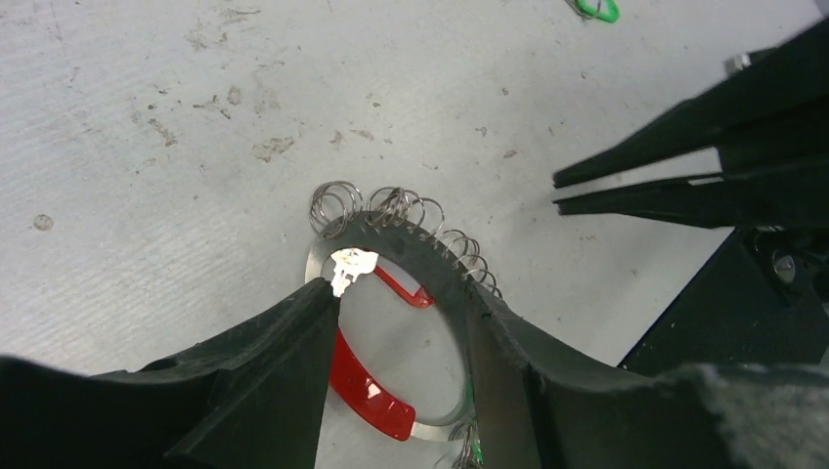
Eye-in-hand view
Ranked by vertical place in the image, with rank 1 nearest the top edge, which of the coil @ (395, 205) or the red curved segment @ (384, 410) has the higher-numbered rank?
the red curved segment

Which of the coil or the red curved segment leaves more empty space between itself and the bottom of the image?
the coil

